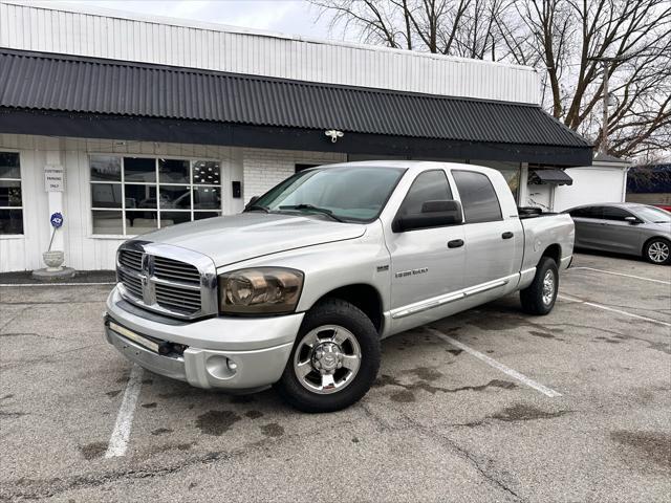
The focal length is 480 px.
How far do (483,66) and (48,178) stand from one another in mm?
10321

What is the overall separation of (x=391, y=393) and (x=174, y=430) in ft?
5.39

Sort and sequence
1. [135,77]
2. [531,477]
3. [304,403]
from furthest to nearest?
[135,77], [304,403], [531,477]

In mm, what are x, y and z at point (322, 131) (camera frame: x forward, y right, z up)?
(9570, -259, 2374)

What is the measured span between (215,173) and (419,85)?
17.6 ft

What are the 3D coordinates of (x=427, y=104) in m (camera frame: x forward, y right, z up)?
(11.33, 2.15, 3.45)

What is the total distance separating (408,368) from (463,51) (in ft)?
103

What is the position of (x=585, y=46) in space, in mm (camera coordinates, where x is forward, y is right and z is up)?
(28734, 14848, 12171)

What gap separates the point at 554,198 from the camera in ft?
60.8

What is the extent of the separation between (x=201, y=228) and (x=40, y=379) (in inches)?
77.7

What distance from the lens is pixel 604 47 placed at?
28.5 meters

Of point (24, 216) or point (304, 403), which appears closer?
point (304, 403)

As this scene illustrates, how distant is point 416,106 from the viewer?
36.6ft

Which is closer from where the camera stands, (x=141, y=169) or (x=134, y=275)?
(x=134, y=275)

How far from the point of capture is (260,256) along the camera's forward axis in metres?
3.12

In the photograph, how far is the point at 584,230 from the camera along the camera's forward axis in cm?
1369

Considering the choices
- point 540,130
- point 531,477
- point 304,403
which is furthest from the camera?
point 540,130

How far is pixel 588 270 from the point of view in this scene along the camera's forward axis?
1075 cm

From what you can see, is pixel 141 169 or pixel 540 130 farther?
pixel 540 130

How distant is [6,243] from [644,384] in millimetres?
10321

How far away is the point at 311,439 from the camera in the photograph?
311 cm

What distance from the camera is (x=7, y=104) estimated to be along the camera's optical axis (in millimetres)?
7805

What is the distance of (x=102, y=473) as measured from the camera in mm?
2723
